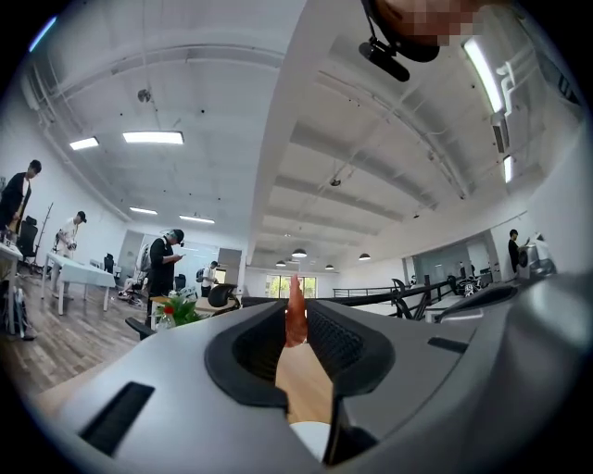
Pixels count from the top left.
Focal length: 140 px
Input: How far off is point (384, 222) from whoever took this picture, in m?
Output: 5.699 metres
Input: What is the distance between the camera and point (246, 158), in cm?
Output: 291.6 centimetres
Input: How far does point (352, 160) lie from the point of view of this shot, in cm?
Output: 278.6 centimetres
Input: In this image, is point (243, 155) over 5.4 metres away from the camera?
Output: no
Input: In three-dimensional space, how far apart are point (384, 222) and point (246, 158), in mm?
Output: 5946 millimetres
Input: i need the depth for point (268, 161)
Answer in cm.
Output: 120.0 centimetres
